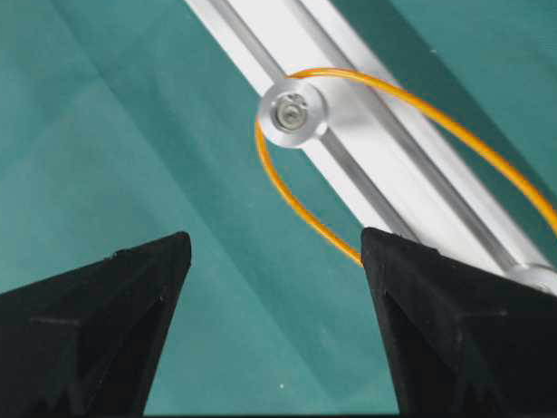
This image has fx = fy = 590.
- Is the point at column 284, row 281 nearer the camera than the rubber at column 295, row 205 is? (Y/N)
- N.
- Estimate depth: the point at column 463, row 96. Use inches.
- 12.2 in.
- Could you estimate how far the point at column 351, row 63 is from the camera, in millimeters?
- 309 mm.
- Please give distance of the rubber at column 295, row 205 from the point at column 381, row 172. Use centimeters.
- 5.2 cm.
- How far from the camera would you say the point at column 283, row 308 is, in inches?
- 13.9 in.
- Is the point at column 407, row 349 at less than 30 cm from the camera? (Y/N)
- Y.
